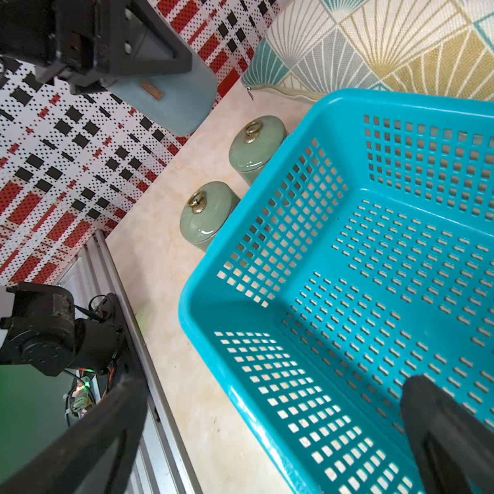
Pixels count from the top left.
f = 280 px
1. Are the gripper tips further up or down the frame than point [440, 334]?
The gripper tips are further down in the frame.
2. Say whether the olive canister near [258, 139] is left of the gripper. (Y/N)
Y
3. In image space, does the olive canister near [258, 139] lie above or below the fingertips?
The olive canister near [258, 139] appears above the fingertips in the frame.
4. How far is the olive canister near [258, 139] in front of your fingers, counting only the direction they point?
Looks like 0.286 m.
